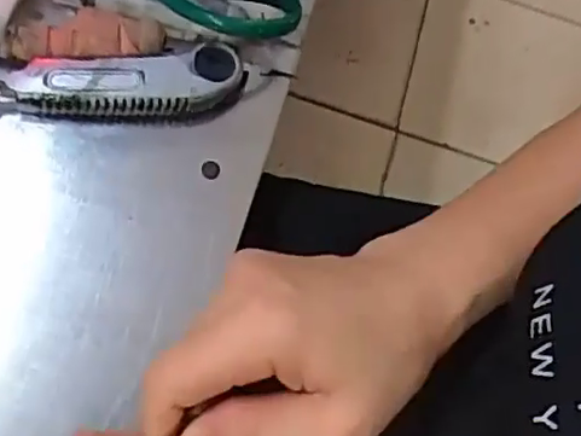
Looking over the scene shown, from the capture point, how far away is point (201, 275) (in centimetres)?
38.6

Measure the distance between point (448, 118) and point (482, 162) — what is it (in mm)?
218

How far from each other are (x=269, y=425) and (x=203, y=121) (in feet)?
0.69

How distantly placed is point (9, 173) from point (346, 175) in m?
1.05

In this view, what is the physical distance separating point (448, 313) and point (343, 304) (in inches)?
1.93

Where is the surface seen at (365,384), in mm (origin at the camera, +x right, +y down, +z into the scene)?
(26, 58, 262)

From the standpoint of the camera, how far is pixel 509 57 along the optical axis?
1552 mm

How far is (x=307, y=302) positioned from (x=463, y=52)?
136.6cm

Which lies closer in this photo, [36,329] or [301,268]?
[301,268]

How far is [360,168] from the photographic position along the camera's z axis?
4.621ft

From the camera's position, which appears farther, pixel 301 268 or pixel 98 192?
pixel 98 192

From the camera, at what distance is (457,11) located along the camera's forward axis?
1.48m

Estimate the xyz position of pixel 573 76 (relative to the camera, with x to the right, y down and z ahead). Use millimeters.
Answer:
(595, -300, 1579)

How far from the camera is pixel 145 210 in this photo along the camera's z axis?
1.293 ft

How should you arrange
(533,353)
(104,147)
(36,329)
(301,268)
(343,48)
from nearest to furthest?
(533,353) → (301,268) → (36,329) → (104,147) → (343,48)

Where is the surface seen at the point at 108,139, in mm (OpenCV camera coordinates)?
(-103, -44, 406)

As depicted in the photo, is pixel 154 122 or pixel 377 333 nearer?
pixel 377 333

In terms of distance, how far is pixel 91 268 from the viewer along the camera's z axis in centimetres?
37.4

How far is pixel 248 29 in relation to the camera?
40.2cm

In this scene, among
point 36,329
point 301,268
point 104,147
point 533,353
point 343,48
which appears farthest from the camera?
point 343,48

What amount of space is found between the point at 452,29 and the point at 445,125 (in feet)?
0.72

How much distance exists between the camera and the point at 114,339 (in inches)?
14.57

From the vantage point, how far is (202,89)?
0.41 meters
